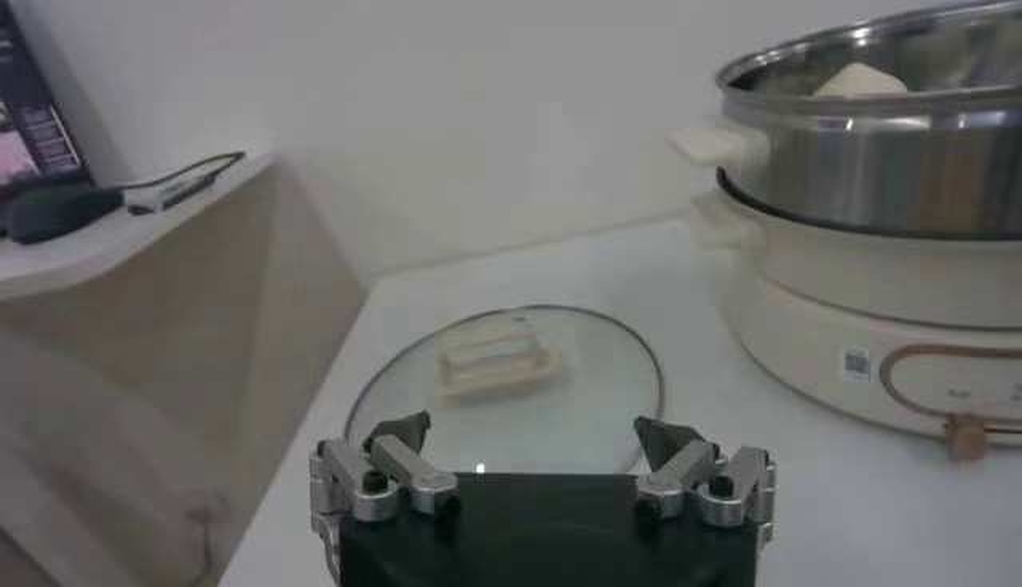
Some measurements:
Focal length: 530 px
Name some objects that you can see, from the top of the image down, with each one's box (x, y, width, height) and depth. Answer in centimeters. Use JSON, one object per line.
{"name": "stainless steel steamer pot", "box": [717, 2, 305, 237], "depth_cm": 25.0}
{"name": "white electric cooker", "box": [671, 2, 351, 457], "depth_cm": 27.9}
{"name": "glass pot lid", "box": [345, 306, 319, 168], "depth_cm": 45.8}
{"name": "black cable", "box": [185, 504, 29, 83], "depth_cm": 103.2}

